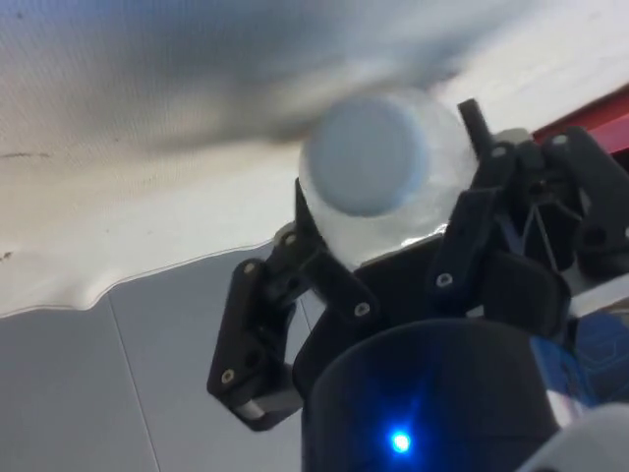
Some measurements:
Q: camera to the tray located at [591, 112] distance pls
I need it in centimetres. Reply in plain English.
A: I'd say 44.6 centimetres.
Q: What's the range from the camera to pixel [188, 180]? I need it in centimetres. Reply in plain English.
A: Estimated at 26.9 centimetres.
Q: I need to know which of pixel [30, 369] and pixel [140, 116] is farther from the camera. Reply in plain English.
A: Pixel [30, 369], I'd say.
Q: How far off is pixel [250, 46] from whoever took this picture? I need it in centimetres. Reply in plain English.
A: Roughly 14.3 centimetres from the viewpoint.
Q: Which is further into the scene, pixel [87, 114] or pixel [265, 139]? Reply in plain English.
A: Pixel [265, 139], I'd say.
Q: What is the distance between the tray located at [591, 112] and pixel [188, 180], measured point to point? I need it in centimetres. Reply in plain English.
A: Somewhere around 32.3 centimetres.
